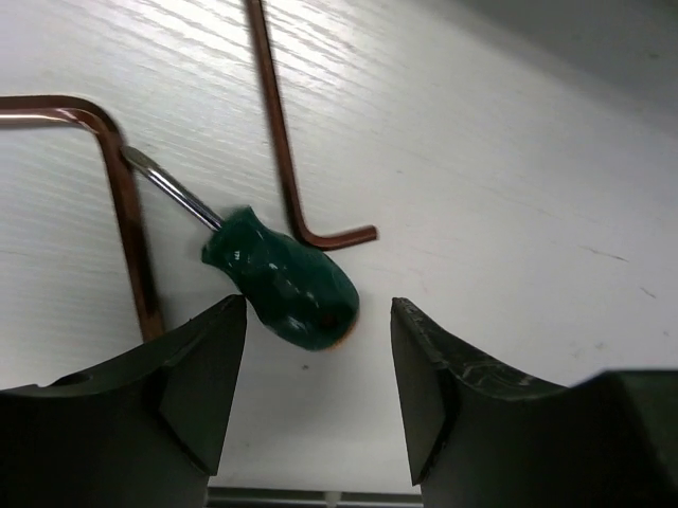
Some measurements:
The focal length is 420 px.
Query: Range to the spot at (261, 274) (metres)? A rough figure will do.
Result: roughly 0.15 metres
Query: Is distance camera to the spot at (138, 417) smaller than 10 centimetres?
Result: yes
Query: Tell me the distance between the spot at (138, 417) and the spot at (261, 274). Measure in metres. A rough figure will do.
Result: roughly 0.08 metres
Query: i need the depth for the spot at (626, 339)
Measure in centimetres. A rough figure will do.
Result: roughly 24 centimetres
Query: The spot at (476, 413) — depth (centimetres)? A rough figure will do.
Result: roughly 6 centimetres
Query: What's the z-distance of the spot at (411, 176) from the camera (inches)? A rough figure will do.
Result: roughly 7 inches
